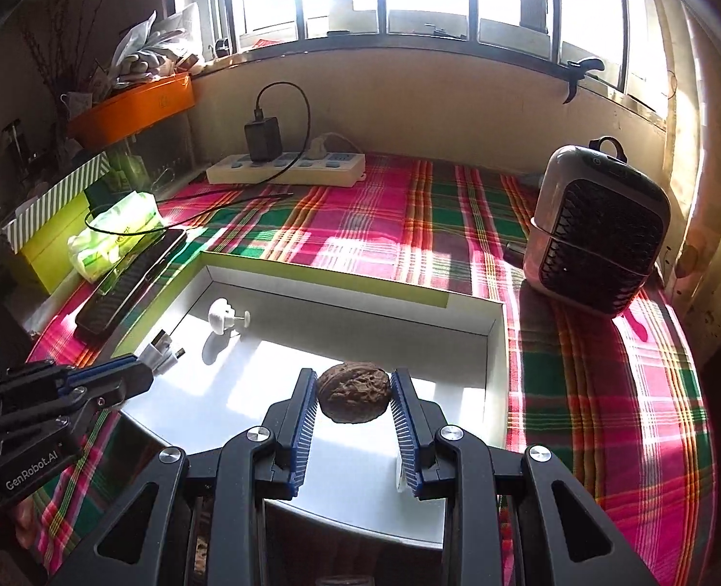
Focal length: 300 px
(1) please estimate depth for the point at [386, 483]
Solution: ~0.135 metres
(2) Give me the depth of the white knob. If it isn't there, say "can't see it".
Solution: ~0.196 metres
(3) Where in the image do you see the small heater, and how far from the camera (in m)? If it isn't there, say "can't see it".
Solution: [600, 249], 0.170 metres
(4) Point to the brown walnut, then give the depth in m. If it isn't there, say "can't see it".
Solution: [354, 395], 0.106 metres
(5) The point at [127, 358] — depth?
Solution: ~0.134 metres
